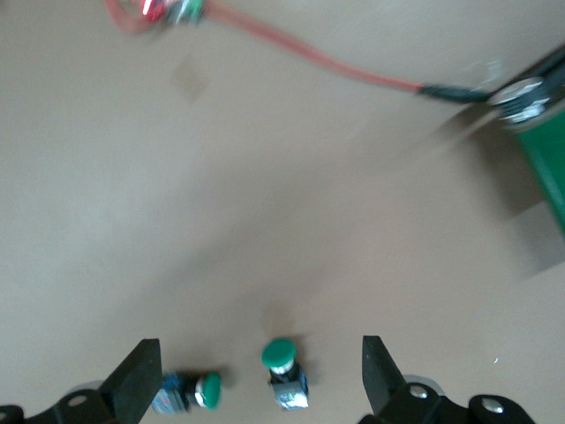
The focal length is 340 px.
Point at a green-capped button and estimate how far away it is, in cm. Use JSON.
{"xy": [279, 352], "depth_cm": 37.6}
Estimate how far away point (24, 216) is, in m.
0.36
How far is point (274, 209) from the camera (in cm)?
34.0
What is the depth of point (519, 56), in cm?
28.2
